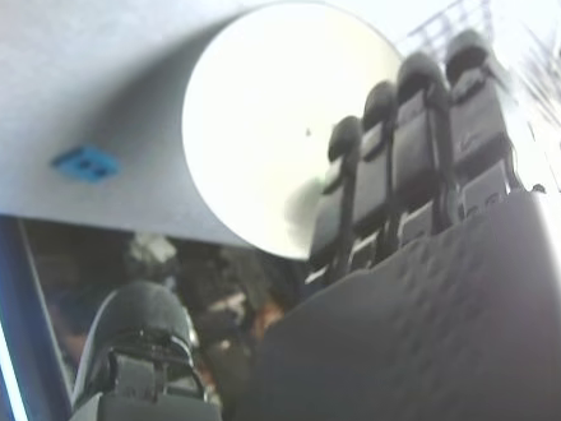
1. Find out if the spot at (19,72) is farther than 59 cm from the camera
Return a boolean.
False
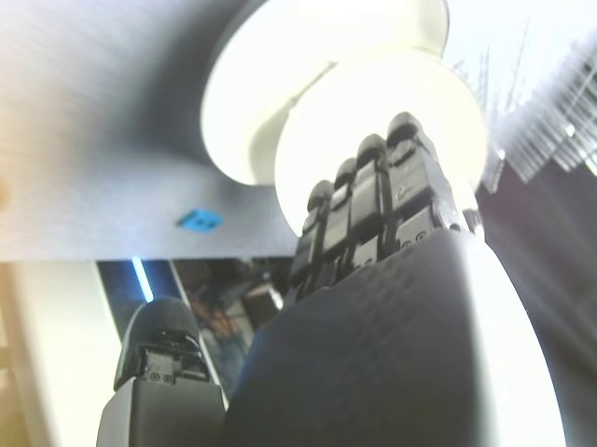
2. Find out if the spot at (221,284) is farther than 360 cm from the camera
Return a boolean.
False
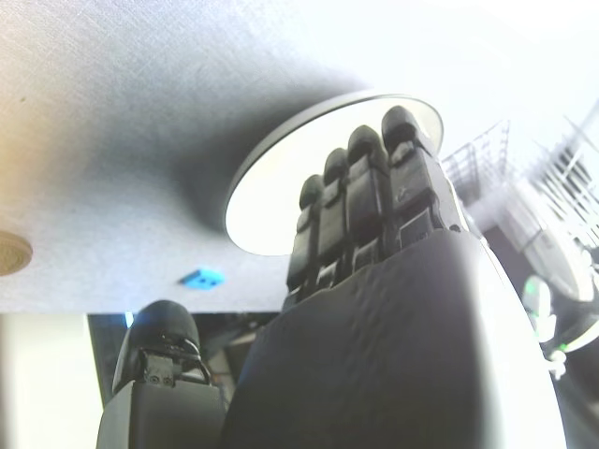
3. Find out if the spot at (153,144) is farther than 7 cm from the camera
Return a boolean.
True
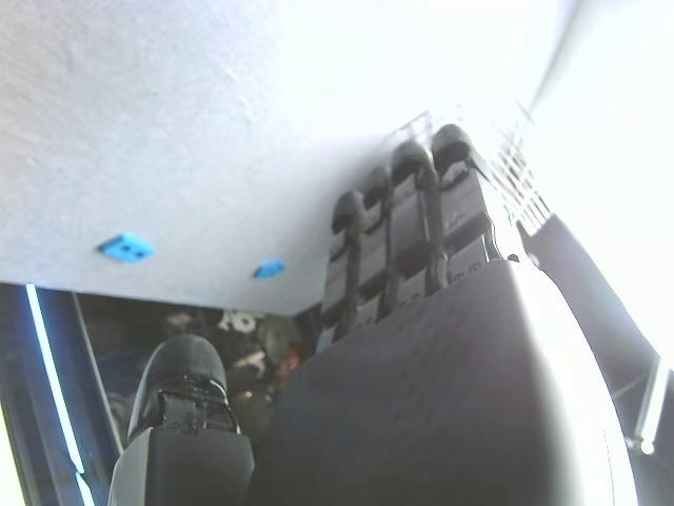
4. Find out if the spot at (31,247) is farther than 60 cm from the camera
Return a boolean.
False
